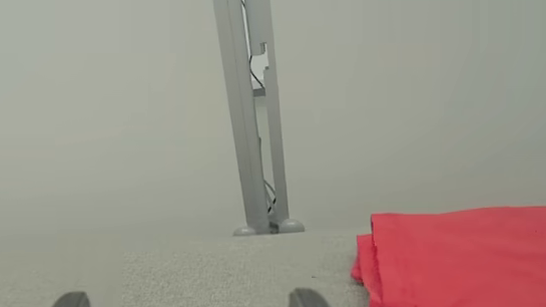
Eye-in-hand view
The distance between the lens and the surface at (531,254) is 32.5 cm.
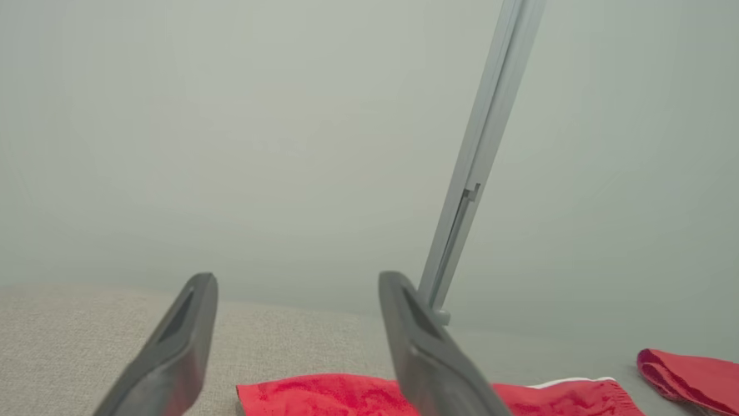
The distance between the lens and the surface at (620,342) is 94.6 cm.
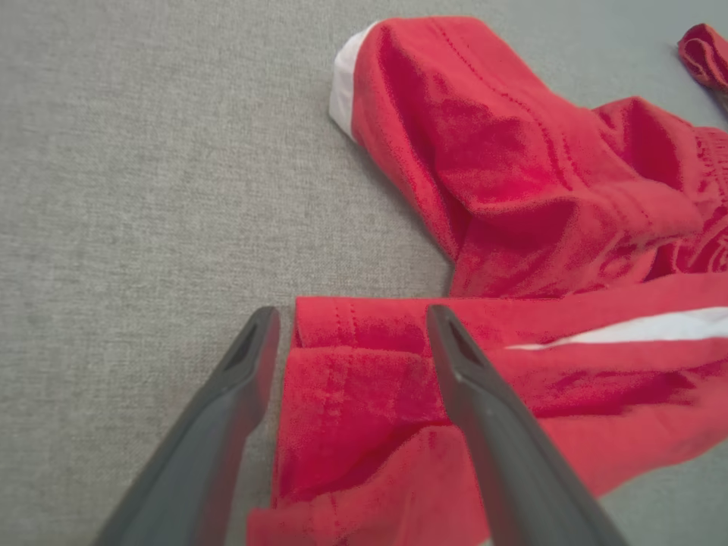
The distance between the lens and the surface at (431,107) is 13.0 cm.
